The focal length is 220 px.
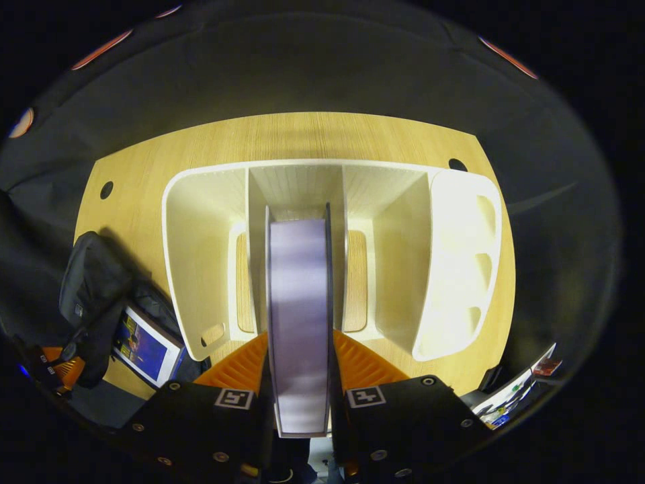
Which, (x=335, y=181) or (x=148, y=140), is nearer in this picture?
(x=335, y=181)

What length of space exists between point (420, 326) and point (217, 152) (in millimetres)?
450

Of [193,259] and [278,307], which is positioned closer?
[278,307]

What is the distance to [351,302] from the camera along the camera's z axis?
32.2cm

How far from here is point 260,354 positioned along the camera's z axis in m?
0.103

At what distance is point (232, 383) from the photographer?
0.071 meters

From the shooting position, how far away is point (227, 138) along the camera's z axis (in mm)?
358

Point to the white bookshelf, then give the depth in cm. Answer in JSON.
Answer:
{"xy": [199, 269], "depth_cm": 22.8}

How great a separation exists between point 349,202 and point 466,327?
0.763 feet

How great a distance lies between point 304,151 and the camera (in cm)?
35.8

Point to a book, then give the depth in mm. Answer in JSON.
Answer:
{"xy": [299, 315], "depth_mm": 105}

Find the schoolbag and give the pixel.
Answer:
(93, 283)

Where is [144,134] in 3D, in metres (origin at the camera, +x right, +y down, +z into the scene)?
(-0.404, -0.298, 0.319)

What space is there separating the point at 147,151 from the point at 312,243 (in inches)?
20.91

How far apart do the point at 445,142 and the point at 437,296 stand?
1.337ft

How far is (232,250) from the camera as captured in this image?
1.061ft

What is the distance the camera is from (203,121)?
34.9cm

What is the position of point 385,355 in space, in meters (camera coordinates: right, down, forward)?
(0.114, 0.215, 0.311)

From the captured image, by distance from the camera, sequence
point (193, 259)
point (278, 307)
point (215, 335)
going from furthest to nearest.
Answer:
1. point (215, 335)
2. point (193, 259)
3. point (278, 307)

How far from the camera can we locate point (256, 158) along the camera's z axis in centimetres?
35.1
